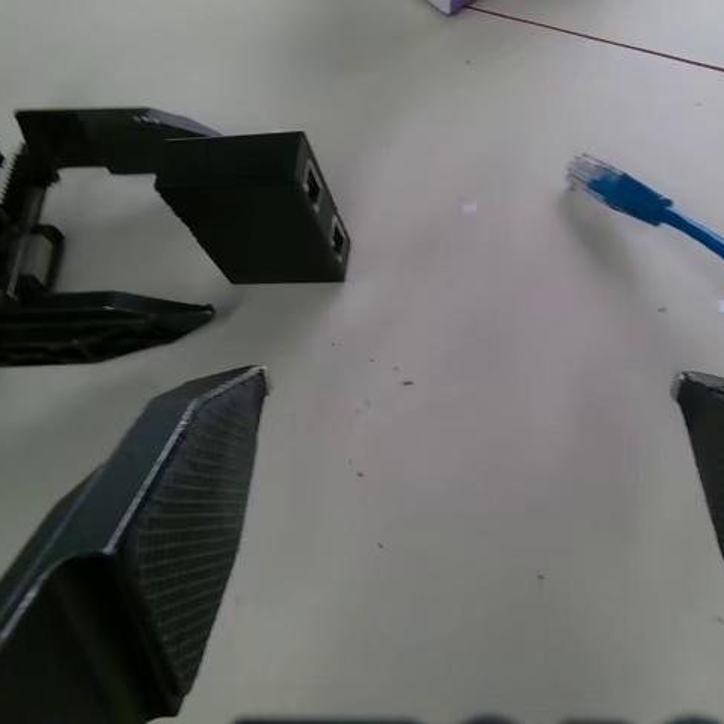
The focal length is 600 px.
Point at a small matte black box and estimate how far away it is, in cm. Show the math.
Position in the image: (252, 196)
Edges: (174, 210), (336, 206)
Span in the image = √((336 − 174)² + (210 − 206)²) = 162 px
Physical span ≈ 5.0 cm
Depth = focal length × physical span ÷ span in the image = 600 × 5.0 ÷ 162 = 18.5 cm
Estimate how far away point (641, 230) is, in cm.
19.9
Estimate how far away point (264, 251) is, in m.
0.201
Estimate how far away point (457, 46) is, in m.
0.266
